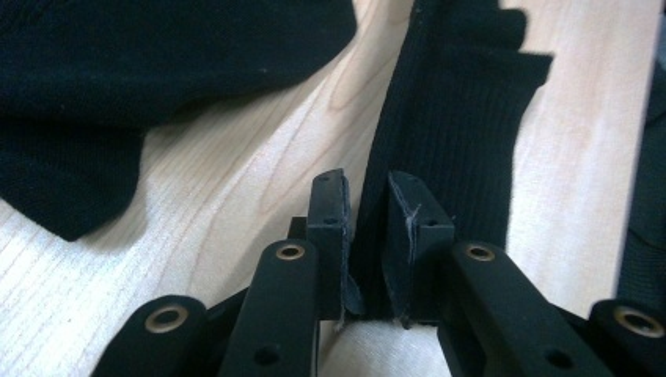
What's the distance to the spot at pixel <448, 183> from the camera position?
about 0.114 metres
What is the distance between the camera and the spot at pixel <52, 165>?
about 0.098 metres
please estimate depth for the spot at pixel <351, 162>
about 0.129 metres
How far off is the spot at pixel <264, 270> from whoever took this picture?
about 0.066 metres
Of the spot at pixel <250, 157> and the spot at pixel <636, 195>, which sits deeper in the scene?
the spot at pixel <636, 195>
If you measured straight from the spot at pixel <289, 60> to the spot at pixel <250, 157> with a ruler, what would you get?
about 0.044 metres
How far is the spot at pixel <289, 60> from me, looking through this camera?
about 0.136 metres
